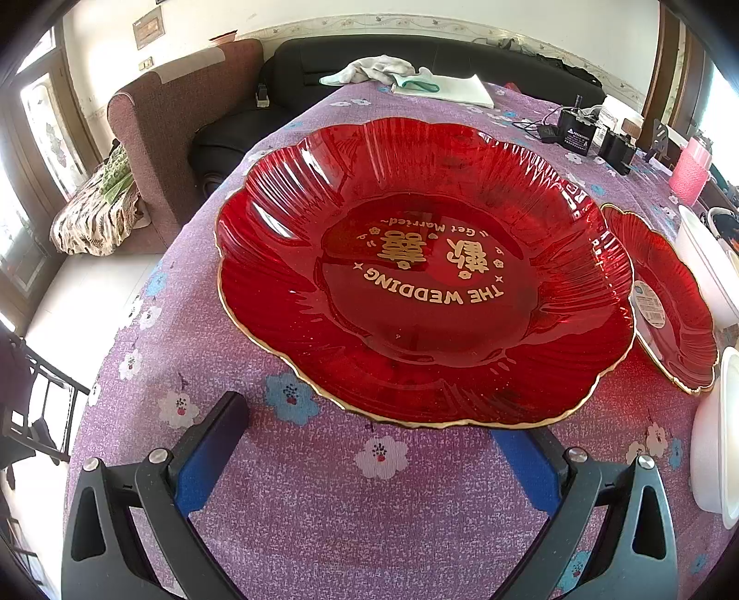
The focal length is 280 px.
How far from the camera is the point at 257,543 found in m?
0.08

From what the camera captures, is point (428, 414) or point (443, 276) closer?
point (428, 414)

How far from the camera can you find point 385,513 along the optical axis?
8.8 cm

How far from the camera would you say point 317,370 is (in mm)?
77

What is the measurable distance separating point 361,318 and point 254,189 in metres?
0.09

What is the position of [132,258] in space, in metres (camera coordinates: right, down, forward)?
(-1.394, -0.308, 1.232)

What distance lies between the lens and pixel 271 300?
0.10 meters

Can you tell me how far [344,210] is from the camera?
6.54 inches

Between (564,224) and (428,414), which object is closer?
(428,414)

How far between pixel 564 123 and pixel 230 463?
0.50 metres

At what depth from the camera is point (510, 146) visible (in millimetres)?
153

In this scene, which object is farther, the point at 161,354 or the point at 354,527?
the point at 161,354

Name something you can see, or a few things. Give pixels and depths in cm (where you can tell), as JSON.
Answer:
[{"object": "purple floral tablecloth", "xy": [323, 498], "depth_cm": 9.1}, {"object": "smaller red plate", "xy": [665, 295]}]

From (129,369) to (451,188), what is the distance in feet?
0.76

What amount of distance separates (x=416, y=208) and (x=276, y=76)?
151.3 cm

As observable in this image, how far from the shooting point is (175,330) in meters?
0.12

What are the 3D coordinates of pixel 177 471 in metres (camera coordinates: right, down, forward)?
(-0.053, 0.044, 0.056)

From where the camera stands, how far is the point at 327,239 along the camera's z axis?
0.512 feet
